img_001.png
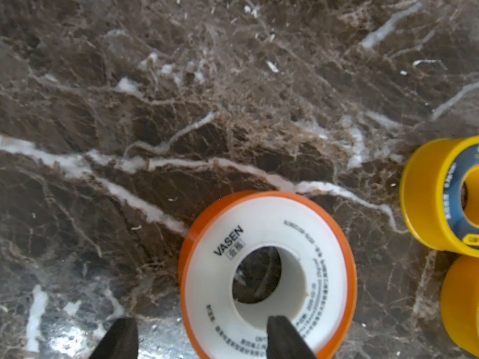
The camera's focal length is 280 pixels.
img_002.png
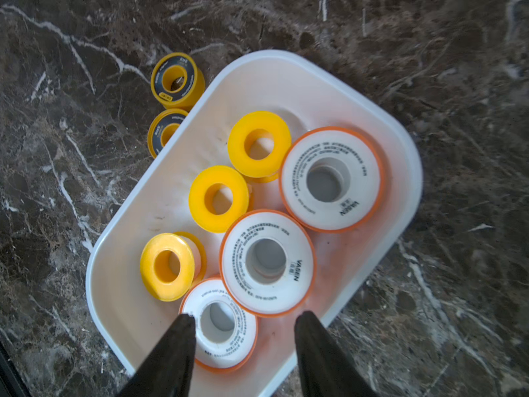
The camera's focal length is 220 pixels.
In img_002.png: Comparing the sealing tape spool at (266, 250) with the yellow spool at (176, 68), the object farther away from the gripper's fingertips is the yellow spool.
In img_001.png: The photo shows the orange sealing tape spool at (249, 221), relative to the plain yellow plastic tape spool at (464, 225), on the left.
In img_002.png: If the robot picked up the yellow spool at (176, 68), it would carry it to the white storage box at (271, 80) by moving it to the right in the frame.
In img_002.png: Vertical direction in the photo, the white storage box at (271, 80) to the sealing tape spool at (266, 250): down.
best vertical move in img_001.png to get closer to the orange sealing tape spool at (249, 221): up
